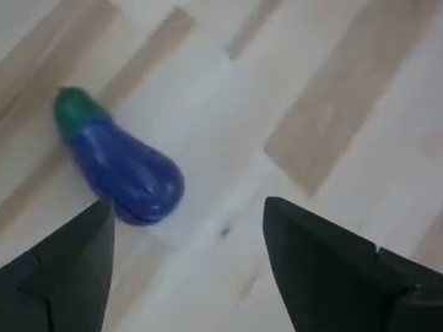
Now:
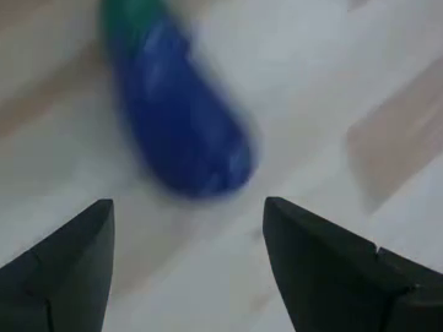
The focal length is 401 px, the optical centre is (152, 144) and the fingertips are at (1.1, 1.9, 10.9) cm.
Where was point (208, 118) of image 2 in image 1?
[136, 169]
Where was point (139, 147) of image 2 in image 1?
[106, 200]
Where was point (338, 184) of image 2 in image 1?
[272, 183]
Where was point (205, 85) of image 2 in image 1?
[130, 146]
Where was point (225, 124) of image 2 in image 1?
[152, 168]
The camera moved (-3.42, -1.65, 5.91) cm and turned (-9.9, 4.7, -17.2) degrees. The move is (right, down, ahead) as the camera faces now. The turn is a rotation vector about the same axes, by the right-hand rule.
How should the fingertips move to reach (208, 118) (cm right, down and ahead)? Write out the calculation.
Same point in image 1: (136, 169)
Lens distortion: small
With the camera's turn undone = (136, 169) rotated by (9.9, -4.7, 17.2) degrees = (107, 90)
Parallax in x = 107 - 208 = -101 px
Pixels from centre = 107 - 152 = -45 px
Depth = (focal length × move right - pixels from centre × move ahead) / parallax = (401 × (-3.42) - (-45) × 5.91) / (-101) = (-1371.42 - (-265.95)) / (-101) = -1105.47 / (-101) = 10.9 cm
Right of the camera = (x - centre x) × depth / focal length = (208 - 152) × 10.9 / 401 = 1.5 cm
Down from the camera = (y - centre y) × depth / focal length = (118 - 144) × 10.9 / 401 = -0.7 cm
Offset = (right, down, depth) - fingertips = (1.5, -0.7, 10.9) - (1.1, 1.9, 10.9) = (0.4, -2.6, 0.0) cm
Between the fingers? no
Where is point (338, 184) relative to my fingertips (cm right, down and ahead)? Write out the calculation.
Same point in image 1: (272, 183)
Lens distortion: small
With the camera's turn undone = (272, 183) rotated by (9.9, -4.7, 17.2) degrees = (230, 142)
Parallax in x = 230 - 338 = -108 px
Pixels from centre = 230 - 152 = 78 px
Depth = (focal length × move right - pixels from centre × move ahead) / parallax = (401 × (-3.42) - 78 × 5.91) / (-108) = (-1371.42 - 460.98) / (-108) = -1832.4 / (-108) = 17.0 cm
Right of the camera = (x - centre x) × depth / focal length = (338 - 152) × 17.0 / 401 = 7.9 cm
Down from the camera = (y - centre y) × depth / focal length = (184 - 144) × 17.0 / 401 = 1.7 cm
Offset = (right, down, depth) - fingertips = (7.9, 1.7, 17.0) - (1.1, 1.9, 10.9) = (6.8, -0.2, 6.1) cm
Between the fingers? no
